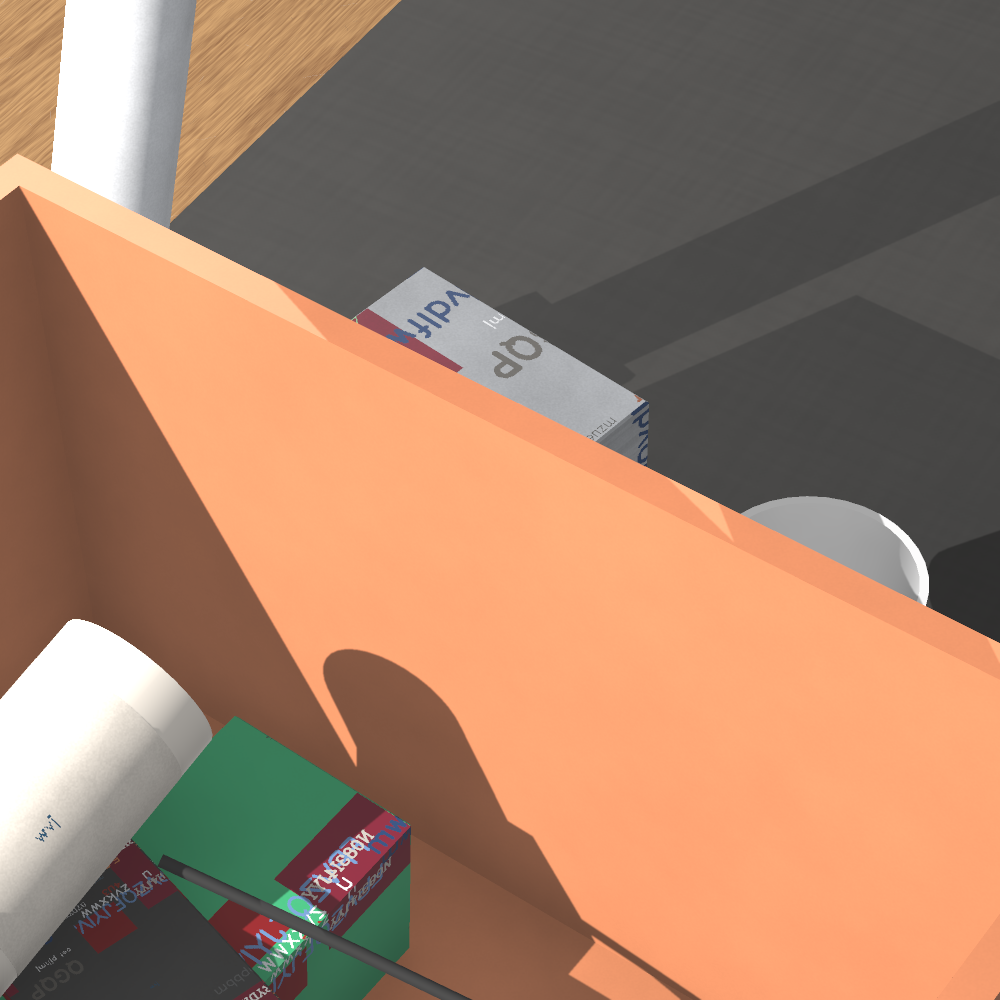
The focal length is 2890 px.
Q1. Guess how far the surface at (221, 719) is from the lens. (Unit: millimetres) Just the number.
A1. 1016

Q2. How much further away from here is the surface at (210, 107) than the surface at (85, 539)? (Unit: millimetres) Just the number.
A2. 1559

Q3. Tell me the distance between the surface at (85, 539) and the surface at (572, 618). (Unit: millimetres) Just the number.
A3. 225

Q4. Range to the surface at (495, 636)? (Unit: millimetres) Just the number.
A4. 876

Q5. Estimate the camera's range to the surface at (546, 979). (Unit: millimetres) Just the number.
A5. 941

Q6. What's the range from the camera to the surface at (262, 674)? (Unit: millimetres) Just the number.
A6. 978

